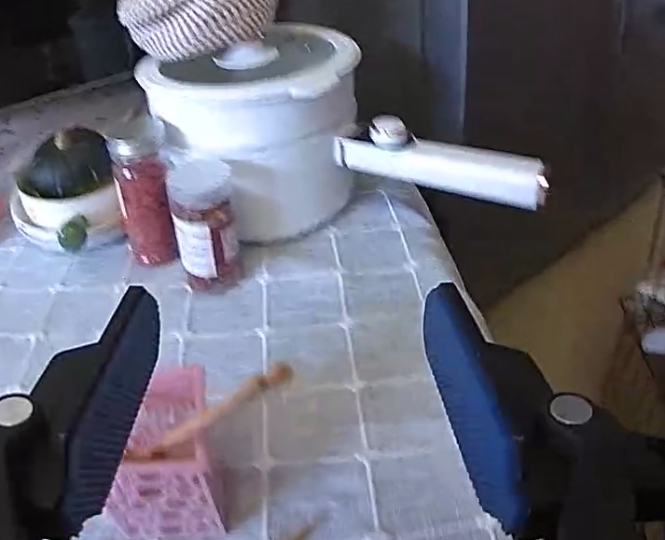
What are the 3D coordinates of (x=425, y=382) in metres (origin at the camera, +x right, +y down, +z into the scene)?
(0.076, 0.094, 0.461)

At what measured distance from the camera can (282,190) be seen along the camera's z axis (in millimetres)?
567

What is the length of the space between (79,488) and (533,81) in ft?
2.552

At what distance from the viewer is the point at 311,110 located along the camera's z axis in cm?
52.8

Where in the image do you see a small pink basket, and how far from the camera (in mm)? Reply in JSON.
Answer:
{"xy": [169, 468], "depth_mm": 294}

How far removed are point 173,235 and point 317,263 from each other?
0.495 ft

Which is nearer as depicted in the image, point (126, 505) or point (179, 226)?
point (126, 505)

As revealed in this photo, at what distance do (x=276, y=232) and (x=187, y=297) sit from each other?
0.116 metres

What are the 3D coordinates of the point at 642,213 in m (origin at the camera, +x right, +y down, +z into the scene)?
(0.707, -0.099, 1.173)

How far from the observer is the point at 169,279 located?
0.575 m

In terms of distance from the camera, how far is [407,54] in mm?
700

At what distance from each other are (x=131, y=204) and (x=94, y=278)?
9.6 cm

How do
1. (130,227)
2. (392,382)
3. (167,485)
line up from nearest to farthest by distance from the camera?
(167,485), (392,382), (130,227)

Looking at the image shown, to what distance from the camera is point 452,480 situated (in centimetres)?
38.4

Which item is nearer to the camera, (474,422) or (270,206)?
(474,422)

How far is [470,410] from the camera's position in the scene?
0.102m

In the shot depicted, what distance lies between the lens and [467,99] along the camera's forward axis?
0.660 m

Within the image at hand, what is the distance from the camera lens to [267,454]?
413 mm
